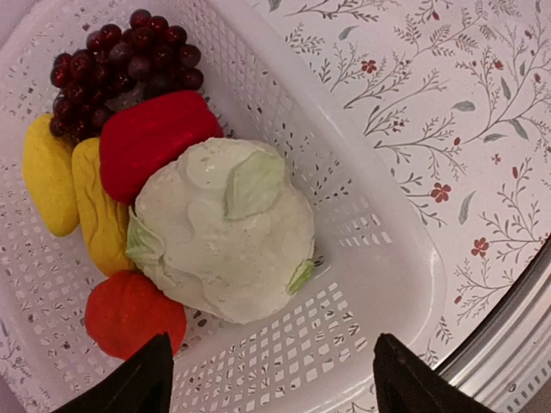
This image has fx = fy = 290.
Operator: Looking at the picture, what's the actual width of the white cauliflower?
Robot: I'd estimate 10.6 centimeters.
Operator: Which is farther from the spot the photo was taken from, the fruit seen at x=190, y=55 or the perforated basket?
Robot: The fruit is farther.
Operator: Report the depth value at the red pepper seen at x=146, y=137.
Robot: 17.3 centimeters, roughly.
